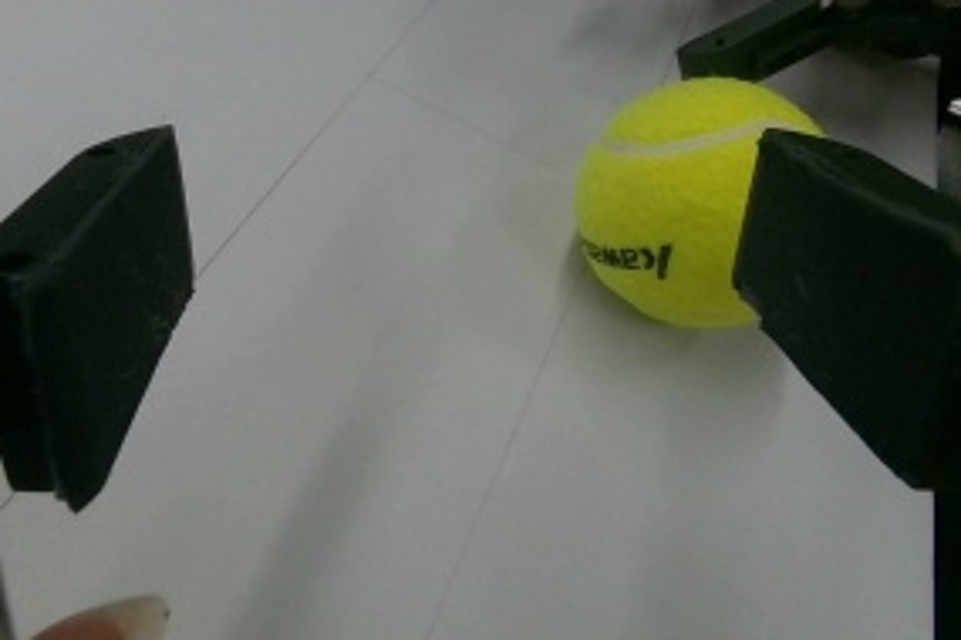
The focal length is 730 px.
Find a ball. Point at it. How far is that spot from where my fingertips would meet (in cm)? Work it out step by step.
Where the fingertips would meet: at (450, 204), depth ≈ 10.8 cm
Ball: at (679, 200), depth ≈ 16.9 cm
Ahead = object depth - fingertip depth = 16.9 - 10.8 = 6.1 cm
Right of the fingertips ≈ 5.6 cm
Down from the fingertips ≈ -0.4 cm
Total distance = sqrt(ahead^2 + right^2 + down^2) = sqrt(6.1^2 + 5.6^2 + (-0.4)^2) = 8.3 cm
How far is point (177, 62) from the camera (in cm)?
24.0
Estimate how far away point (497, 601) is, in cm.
16.2
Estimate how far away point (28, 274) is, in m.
0.069
